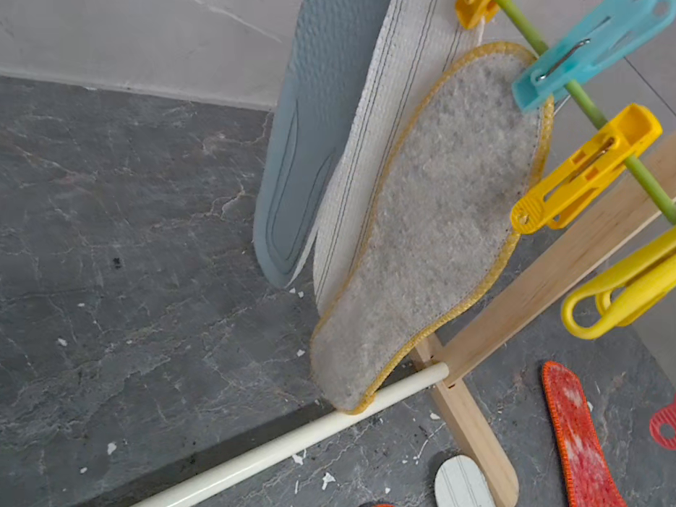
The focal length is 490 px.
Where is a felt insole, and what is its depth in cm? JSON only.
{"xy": [467, 159], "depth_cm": 20.8}
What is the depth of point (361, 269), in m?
0.272
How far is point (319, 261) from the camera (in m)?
0.283
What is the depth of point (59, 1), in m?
0.381
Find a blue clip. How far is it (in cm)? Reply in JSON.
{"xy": [636, 11], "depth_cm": 15.1}
